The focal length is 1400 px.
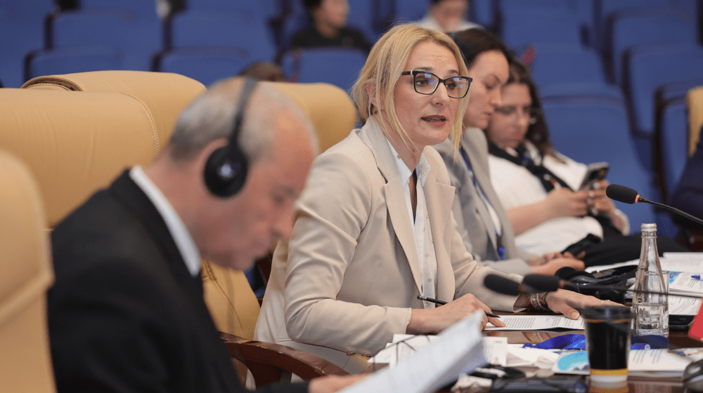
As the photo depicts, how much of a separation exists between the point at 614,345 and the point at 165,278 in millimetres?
843

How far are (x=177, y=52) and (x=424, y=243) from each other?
15.6ft

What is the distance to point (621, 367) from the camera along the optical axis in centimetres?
225

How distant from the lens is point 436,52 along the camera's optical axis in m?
3.60

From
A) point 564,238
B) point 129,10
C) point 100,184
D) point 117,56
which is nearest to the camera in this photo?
point 100,184

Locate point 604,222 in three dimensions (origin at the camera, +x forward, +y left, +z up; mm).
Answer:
(5789, -1048, -106)

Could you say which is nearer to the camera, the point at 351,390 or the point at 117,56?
the point at 351,390

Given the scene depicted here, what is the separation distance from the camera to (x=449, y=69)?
3.61 metres

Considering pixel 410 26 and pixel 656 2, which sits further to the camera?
pixel 656 2

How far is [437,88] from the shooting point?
11.8 ft

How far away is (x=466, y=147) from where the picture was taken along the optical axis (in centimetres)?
495

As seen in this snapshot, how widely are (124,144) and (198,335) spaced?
114 centimetres

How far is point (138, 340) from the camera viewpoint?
160 cm

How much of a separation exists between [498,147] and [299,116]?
3.91m

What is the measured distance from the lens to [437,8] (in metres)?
9.48

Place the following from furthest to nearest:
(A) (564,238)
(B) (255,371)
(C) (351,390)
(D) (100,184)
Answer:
(A) (564,238) > (B) (255,371) > (D) (100,184) > (C) (351,390)

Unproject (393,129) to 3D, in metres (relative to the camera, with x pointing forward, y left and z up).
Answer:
(3.62, -0.11, 0.17)

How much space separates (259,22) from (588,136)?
3144 millimetres

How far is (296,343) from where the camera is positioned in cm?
333

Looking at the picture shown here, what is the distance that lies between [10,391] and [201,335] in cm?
36

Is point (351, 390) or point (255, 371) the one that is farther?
point (255, 371)

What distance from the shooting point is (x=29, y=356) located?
4.94 ft

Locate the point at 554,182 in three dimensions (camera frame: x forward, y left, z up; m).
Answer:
(6.03, -0.88, 0.06)
